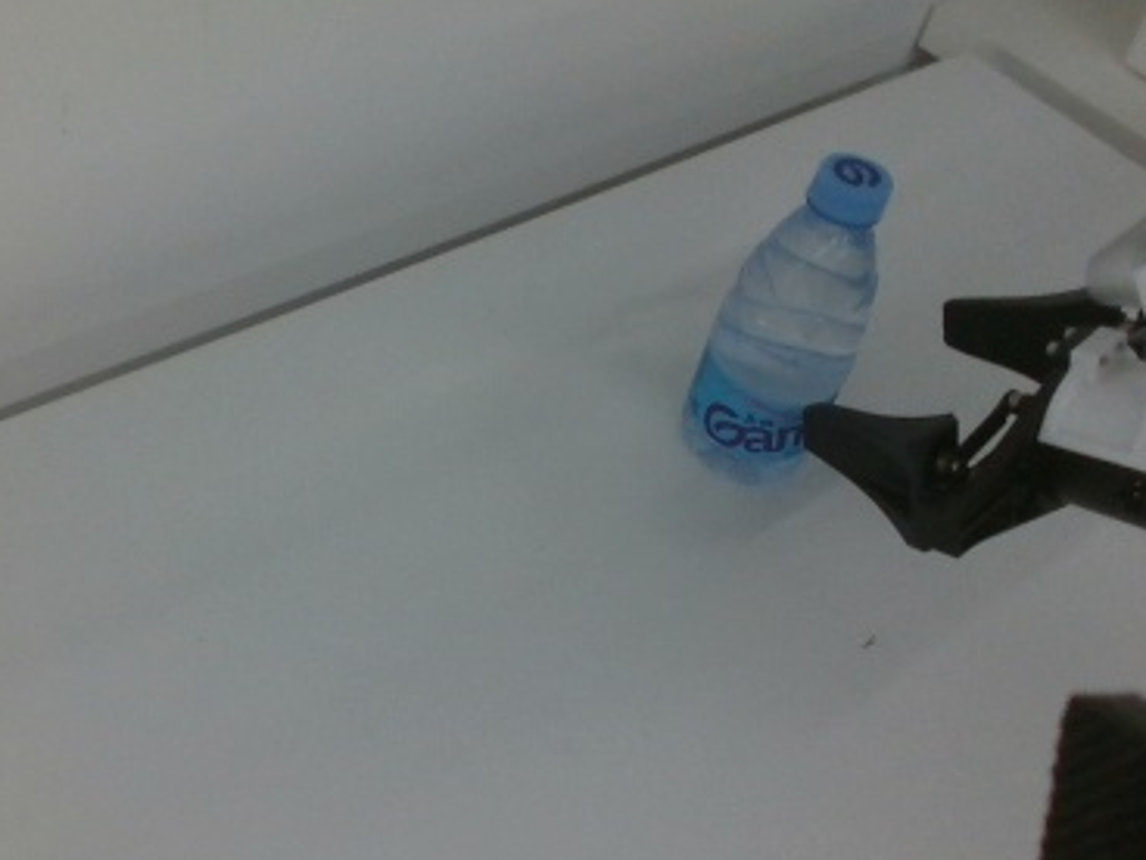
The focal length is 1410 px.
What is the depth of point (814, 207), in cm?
60.5
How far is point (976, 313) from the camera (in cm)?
55.3
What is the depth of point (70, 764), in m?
0.537
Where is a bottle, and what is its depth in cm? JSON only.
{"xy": [783, 344], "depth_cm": 62.3}
